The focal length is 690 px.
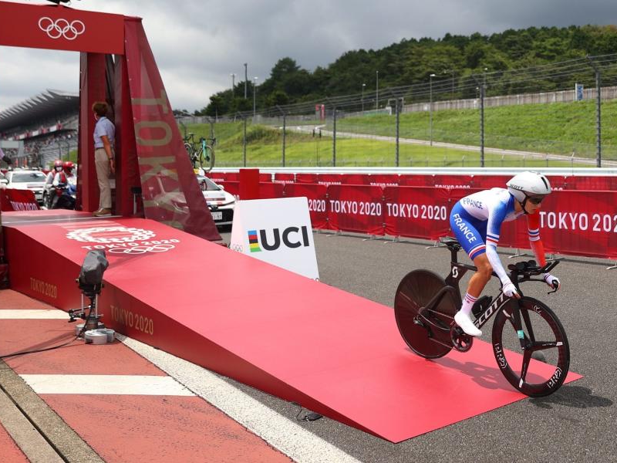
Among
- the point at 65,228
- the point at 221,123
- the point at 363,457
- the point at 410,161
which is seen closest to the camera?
the point at 363,457

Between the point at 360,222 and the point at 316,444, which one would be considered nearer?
the point at 316,444

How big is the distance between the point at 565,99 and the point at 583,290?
130 feet

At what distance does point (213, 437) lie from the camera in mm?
4729

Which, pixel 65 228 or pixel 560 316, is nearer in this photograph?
pixel 560 316

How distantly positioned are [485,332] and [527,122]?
4608 centimetres

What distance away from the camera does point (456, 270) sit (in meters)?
5.76

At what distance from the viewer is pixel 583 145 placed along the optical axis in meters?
36.2

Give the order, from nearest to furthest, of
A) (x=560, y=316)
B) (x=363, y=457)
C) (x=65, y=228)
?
1. (x=363, y=457)
2. (x=560, y=316)
3. (x=65, y=228)

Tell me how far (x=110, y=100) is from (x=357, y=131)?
36.3 m

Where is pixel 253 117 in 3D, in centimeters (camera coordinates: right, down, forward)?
(-392, -810, 4959)

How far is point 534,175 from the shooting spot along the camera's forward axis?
5313 millimetres

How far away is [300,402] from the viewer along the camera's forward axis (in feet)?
17.3

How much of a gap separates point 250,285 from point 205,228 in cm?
426

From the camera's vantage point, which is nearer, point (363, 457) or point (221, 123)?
point (363, 457)

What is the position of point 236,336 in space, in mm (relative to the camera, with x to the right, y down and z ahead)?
(-646, 945, 6253)

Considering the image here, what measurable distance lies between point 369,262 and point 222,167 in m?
35.5

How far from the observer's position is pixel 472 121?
5546 cm

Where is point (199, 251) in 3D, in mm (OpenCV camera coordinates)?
(-1464, 274, 9369)

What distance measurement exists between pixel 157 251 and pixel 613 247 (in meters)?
8.15

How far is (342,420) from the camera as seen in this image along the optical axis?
4.89 m

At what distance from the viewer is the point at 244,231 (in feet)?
32.9

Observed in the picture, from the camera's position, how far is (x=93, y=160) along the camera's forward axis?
13178 millimetres
